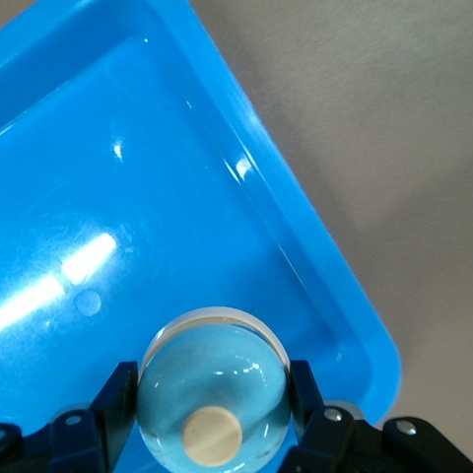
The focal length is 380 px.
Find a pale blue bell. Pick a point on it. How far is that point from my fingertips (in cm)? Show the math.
Where the fingertips would meet: at (212, 376), depth ≈ 16.4 cm
Pale blue bell: at (213, 384), depth ≈ 12.5 cm
Ahead = object depth - fingertip depth = 12.5 - 16.4 = -3.9 cm
Right of the fingertips ≈ 0.3 cm
Down from the fingertips ≈ -1.1 cm
Total distance = √(ahead² + right² + down²) = √((-3.9)² + 0.3² + (-1.1)²) = 4.1 cm
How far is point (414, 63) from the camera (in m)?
0.203
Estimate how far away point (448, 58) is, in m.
0.201
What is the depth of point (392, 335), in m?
0.223
